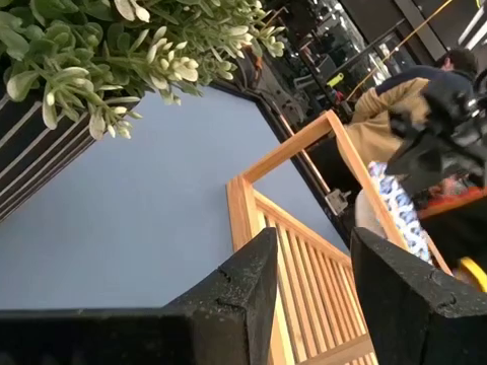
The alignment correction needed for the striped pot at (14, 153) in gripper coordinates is 11.2 cm to the left and 2.5 cm up.
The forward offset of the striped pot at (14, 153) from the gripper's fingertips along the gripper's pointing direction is 2.2 cm.
